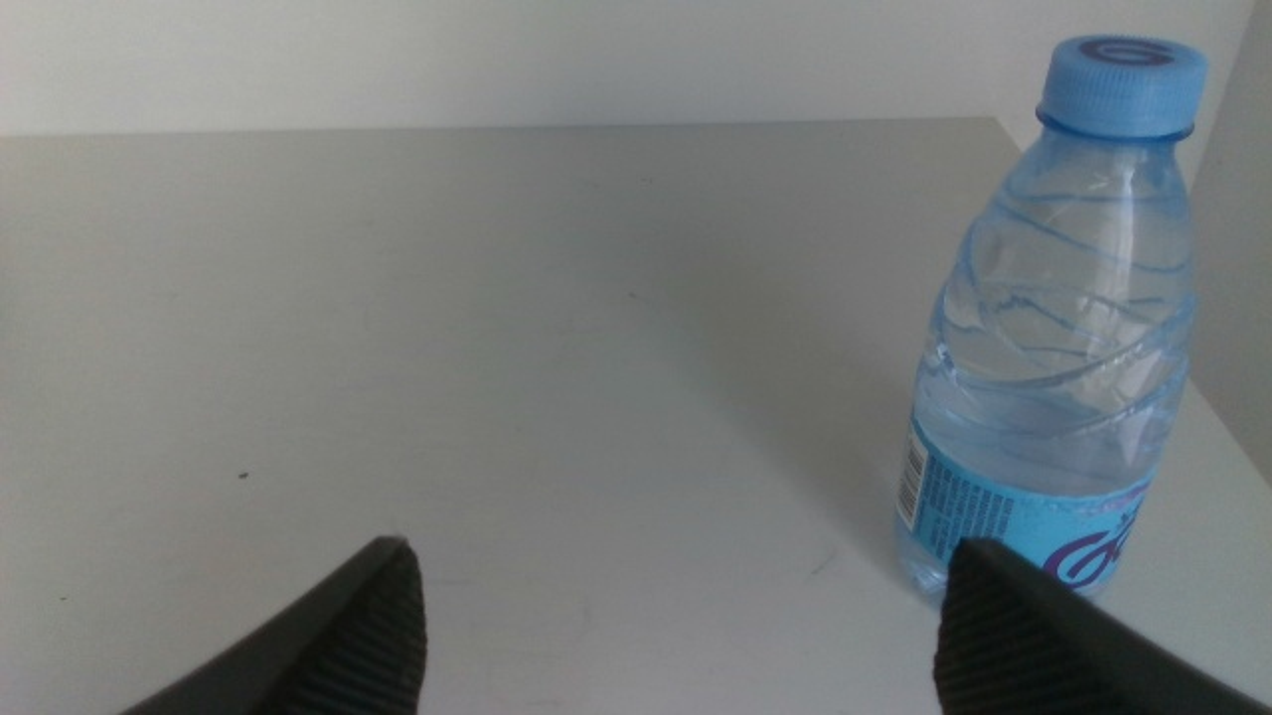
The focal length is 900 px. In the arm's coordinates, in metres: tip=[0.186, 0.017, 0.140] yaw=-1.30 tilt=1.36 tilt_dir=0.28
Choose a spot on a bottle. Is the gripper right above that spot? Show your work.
Bottle: at (1054, 366)
Spot straight below the gripper: below the picture
Error right in the picture ≈ 0.092 m
Error up in the picture ≈ 0.098 m
Picture right, in the arm's axes = (cos(yaw), sin(yaw)) = (cos(-1.30), sin(-1.30)) = (0.267, -0.964)
Picture up, in the arm's axes = (-sin(yaw), cos(yaw)) = (0.964, 0.267)
Move = error right × picture right + error up × picture up = 0.092 × (0.267, -0.964) + 0.098 × (0.964, 0.267) = (0.119, -0.063) m
New position = tip + move = (0.186, 0.017) + (0.119, -0.063) = (0.305, -0.046) m
Distance to move = √(0.119² + (-0.063)²) = 0.135 m
Lined up (within 0.02 m)? 0.135 ≥ 0.02, so no
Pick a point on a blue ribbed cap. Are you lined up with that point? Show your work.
Blue ribbed cap: at (1123, 80)
Spot straight below the gripper: below the picture
Error right in the picture ≈ 0.095 m
Error up in the picture ≈ 0.106 m
Picture right, in the arm's axes = (cos(yaw), sin(yaw)) = (cos(-1.30), sin(-1.30)) = (0.267, -0.964)
Picture up, in the arm's axes = (-sin(yaw), cos(yaw)) = (0.964, 0.267)
Move = error right × picture right + error up × picture up = 0.095 × (0.267, -0.964) + 0.106 × (0.964, 0.267) = (0.128, -0.063) m
New position = tip + move = (0.186, 0.017) + (0.128, -0.063) = (0.314, -0.046) m
Distance to move = √(0.128² + (-0.063)²) = 0.143 m
Lined up (within 0.02 m)? 0.143 ≥ 0.02, so no
